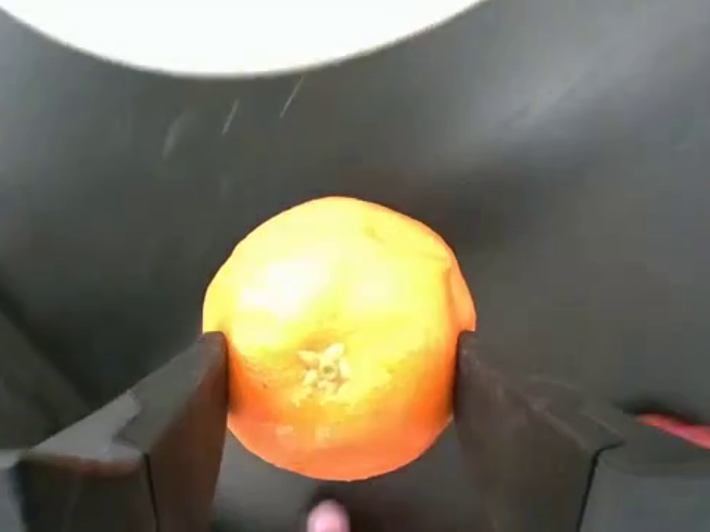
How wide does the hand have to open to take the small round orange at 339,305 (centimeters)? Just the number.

5.5

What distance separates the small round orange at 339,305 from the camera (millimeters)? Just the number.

90

